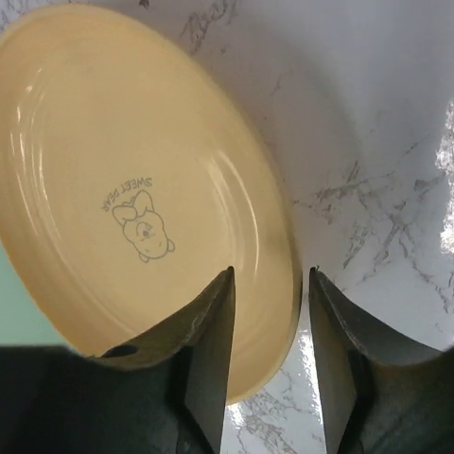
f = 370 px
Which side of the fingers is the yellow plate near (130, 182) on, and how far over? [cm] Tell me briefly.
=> It comes to 7.2 centimeters to the left.
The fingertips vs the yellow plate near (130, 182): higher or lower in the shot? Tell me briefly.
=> In the shot, the fingertips appear lower than the yellow plate near (130, 182).
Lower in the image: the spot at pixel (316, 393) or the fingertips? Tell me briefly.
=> In the image, the spot at pixel (316, 393) appears lower than the fingertips.
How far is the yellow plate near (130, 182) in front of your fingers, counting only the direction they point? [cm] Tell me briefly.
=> About 5.9 centimeters along the axis.
